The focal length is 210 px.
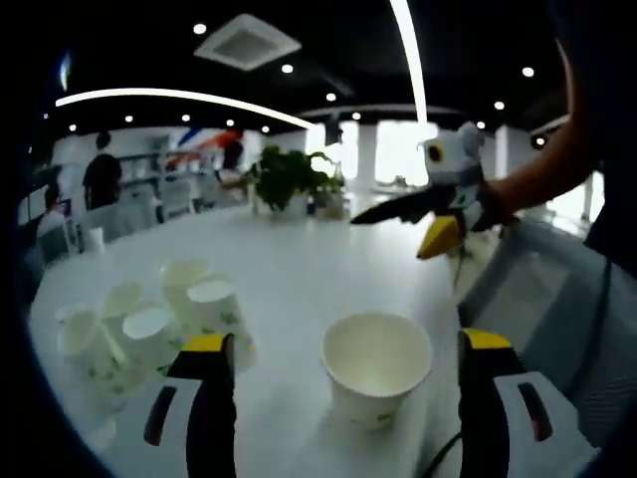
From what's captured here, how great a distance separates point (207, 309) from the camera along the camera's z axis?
5.64 inches

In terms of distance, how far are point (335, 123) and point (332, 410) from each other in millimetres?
2266

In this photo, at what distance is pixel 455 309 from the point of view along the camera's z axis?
0.907ft

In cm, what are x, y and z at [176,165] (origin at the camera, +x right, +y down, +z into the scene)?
(-379.9, -184.3, 363.4)

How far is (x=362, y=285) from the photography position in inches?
13.99

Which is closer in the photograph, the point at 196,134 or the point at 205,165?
the point at 205,165

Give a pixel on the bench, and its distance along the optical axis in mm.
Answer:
(318, 268), 415 mm

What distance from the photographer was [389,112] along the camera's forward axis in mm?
4484

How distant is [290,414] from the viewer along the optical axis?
0.430ft

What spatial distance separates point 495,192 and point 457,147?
0.266 ft

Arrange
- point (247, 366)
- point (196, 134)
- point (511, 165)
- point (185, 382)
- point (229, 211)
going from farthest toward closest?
point (196, 134)
point (511, 165)
point (229, 211)
point (247, 366)
point (185, 382)

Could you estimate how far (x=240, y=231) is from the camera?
0.66 m

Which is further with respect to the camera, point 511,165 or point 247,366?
point 511,165

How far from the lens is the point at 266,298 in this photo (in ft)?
1.00

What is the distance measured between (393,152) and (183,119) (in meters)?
5.25

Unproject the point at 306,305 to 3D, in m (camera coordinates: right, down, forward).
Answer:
(-0.047, 0.087, 0.294)

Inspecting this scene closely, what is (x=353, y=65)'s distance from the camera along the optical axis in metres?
2.47

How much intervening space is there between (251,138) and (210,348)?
671.1 cm

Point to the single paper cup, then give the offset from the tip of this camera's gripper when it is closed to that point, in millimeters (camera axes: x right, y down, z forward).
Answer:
(376,369), offset (24, 18, -24)
